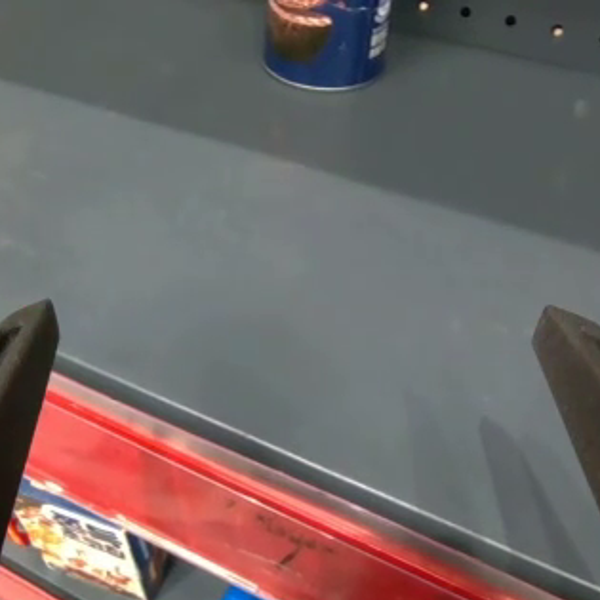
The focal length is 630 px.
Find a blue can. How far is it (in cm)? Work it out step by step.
Position in the image: (326, 39)
Edges: (265, 45), (385, 45)
Size in the image = 385 − 265 = 120 px
Physical size ≈ 6.0 cm
Depth = focal length × physical size ÷ size in the image = 630 × 6.0 ÷ 120 = 31.5 cm
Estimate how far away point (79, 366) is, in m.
0.213
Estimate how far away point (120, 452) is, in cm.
20.2
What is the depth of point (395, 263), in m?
0.244
